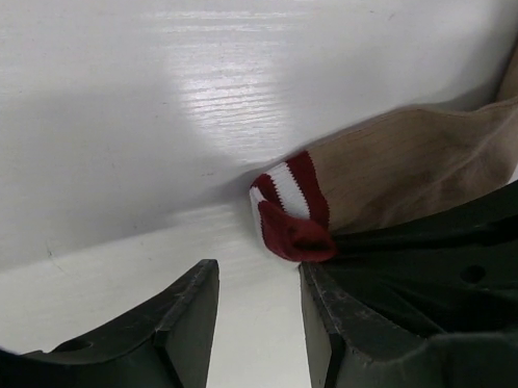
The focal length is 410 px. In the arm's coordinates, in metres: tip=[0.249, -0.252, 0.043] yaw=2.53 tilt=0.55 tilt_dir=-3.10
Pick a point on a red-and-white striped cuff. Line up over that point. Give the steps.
Red-and-white striped cuff: pixel (290, 209)
Where the gripper would land: (227, 224)
Offset right in the picture ~ 0.026 m
Offset up in the picture ~ 0.005 m
Picture right, in the arm's axes = (cos(yaw), sin(yaw)) = (cos(2.53), sin(2.53)) = (-0.819, 0.574)
Picture up, in the arm's axes = (-sin(yaw), cos(yaw)) = (-0.574, -0.819)
Move = offset right * picture right + offset up * picture up = 0.026 * (-0.819, 0.574) + 0.005 * (-0.574, -0.819) = (-0.024, 0.011) m
Target = tip + move = (0.249, -0.252) + (-0.024, 0.011) = (0.225, -0.241) m
Distance to move = sqrt((-0.024)**2 + 0.011**2) = 0.026 m
Lined up before moving (within 0.02 m)? 0.026 >= 0.02, so no
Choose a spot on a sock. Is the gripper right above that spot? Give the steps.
Sock: pixel (413, 162)
Where the gripper would land: (227, 224)
Offset right in the picture ~ 0.092 m
Offset up in the picture ~ 0.013 m
Picture right, in the arm's axes = (cos(yaw), sin(yaw)) = (cos(2.53), sin(2.53)) = (-0.819, 0.574)
Picture up, in the arm's axes = (-sin(yaw), cos(yaw)) = (-0.574, -0.819)
Move = offset right * picture right + offset up * picture up = 0.092 * (-0.819, 0.574) + 0.013 * (-0.574, -0.819) = (-0.083, 0.042) m
Target = tip + move = (0.249, -0.252) + (-0.083, 0.042) = (0.166, -0.210) m
Distance to move = sqrt((-0.083)**2 + 0.042**2) = 0.093 m
Lined up (within 0.02 m)? 0.093 >= 0.02, so no
